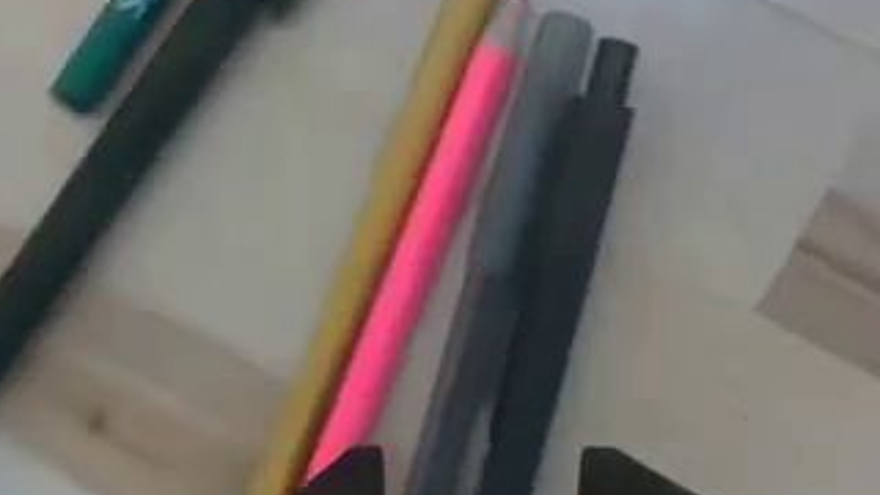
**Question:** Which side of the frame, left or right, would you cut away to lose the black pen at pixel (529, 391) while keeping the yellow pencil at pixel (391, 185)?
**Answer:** right

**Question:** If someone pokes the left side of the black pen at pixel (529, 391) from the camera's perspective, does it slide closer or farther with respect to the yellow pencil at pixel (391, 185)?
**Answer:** farther

